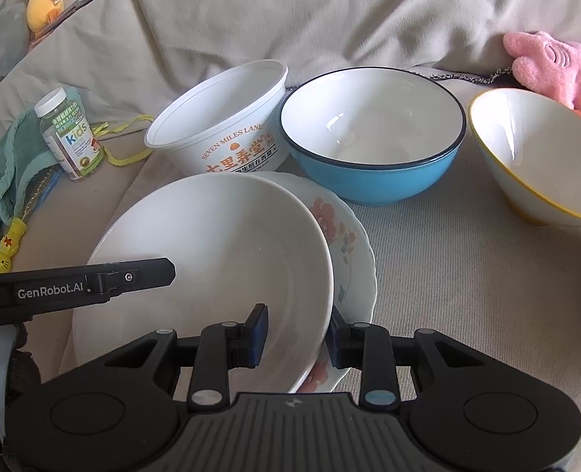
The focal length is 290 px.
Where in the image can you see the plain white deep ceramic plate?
column 219, row 244
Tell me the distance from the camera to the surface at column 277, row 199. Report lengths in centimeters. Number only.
15.4
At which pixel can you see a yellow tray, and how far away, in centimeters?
not in view
